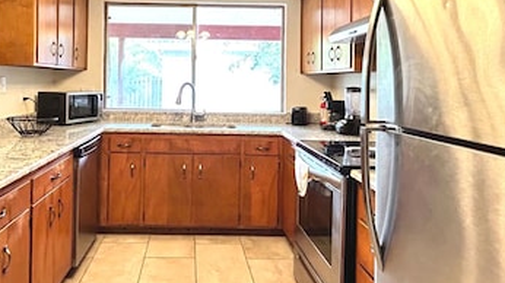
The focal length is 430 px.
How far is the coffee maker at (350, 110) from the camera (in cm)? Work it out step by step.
Edge pixels: (354, 86), (346, 135)
True size ≈ 39.7 cm
Size in pixels = sqrt((354 - 346)^2 + (135 - 86)^2) = 50 px
Distance = focal length * true size / size in pixels = 430 * 39.7 / 50 = 341.4 cm
